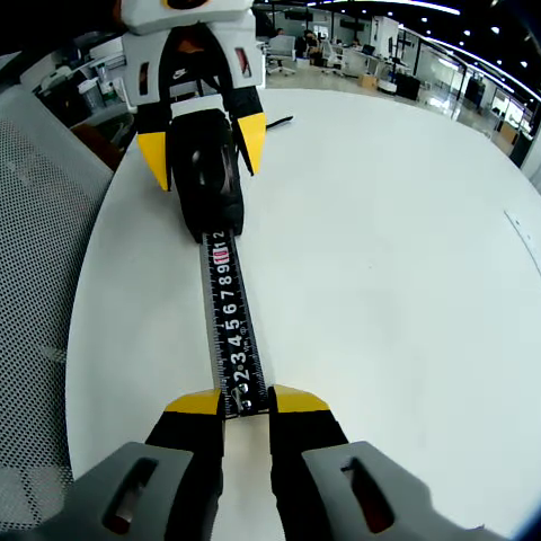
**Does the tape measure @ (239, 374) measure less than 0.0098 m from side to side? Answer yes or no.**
no

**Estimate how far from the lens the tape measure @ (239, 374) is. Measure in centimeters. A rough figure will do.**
12 cm, roughly.

